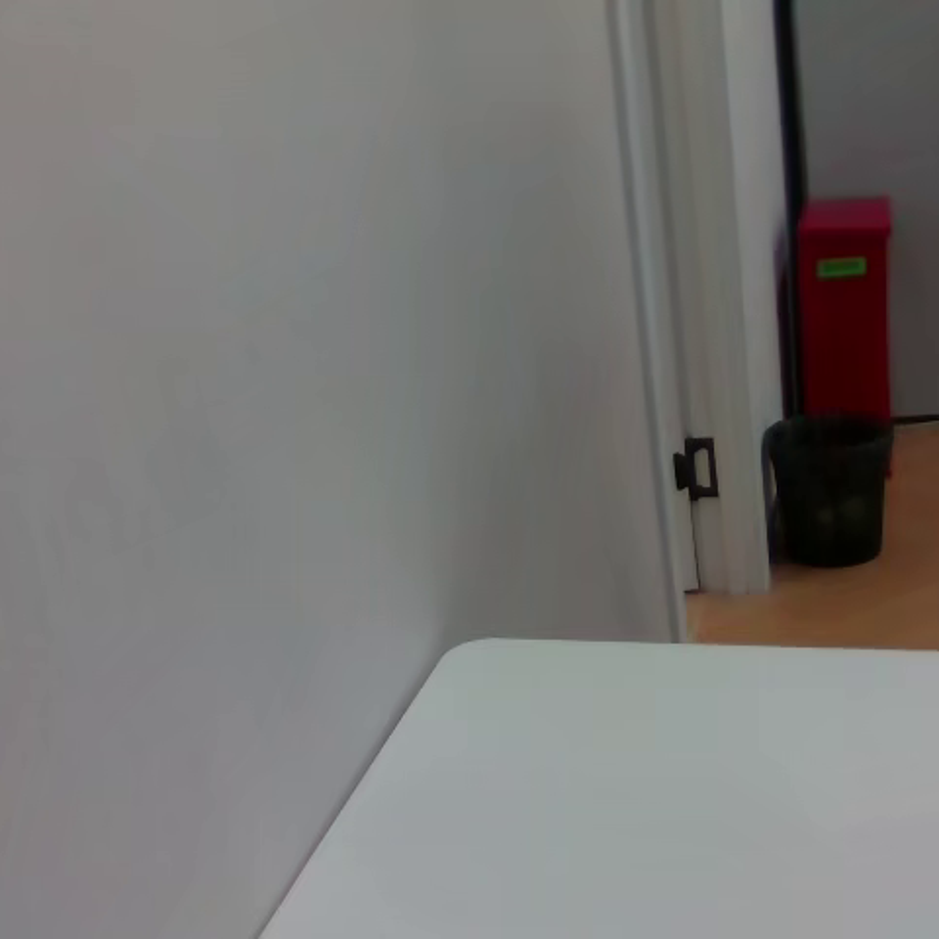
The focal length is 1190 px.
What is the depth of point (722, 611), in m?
2.382
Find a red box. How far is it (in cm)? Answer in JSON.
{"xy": [846, 294], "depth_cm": 265.4}
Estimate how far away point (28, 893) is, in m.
0.418
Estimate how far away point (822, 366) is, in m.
2.722
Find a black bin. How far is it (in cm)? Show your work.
Location: (830, 491)
Edges: (829, 415), (829, 566)
Apparent size = 566 - 415 = 151 px
True size ≈ 31.1 cm
Depth = focal length × true size / apparent size = 1190 × 31.1 / 151 = 245.1 cm
